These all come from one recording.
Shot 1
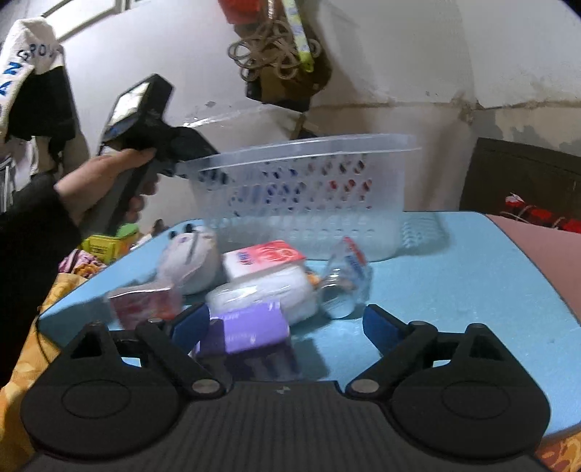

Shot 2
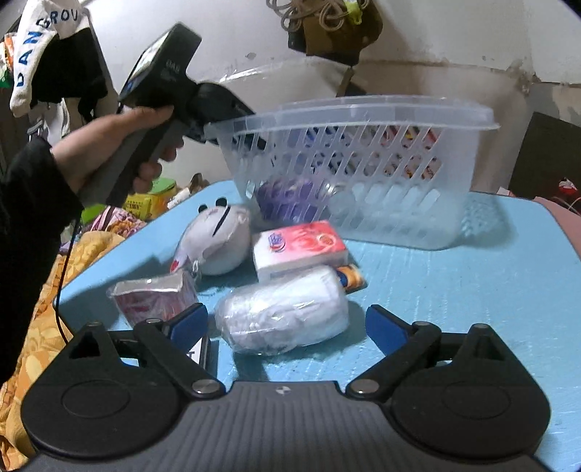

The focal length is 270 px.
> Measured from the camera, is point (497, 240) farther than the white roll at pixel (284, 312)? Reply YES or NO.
YES
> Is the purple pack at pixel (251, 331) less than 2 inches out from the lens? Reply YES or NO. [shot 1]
NO
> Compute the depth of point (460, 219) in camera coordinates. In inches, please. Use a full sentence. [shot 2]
As far as I can tell, point (460, 219) is 7.9 inches from the camera.
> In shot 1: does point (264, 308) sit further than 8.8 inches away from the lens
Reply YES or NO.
NO
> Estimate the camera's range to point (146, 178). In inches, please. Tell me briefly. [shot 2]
Point (146, 178) sits 8.6 inches from the camera.
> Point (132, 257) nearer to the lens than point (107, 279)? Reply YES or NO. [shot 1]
NO
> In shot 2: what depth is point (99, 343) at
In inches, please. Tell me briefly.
The z-distance from the camera to point (99, 343) is 2.5 inches.
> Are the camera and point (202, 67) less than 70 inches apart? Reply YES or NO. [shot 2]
YES
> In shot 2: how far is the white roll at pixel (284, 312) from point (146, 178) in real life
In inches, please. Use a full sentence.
distance from point (146, 178) to the white roll at pixel (284, 312) is roughly 7.0 inches
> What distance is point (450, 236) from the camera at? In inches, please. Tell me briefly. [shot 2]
The camera sees point (450, 236) at a depth of 8.3 inches.
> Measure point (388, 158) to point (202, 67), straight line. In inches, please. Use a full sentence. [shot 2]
Measured in 3D, the distance from point (388, 158) to point (202, 67) is 38.2 inches.
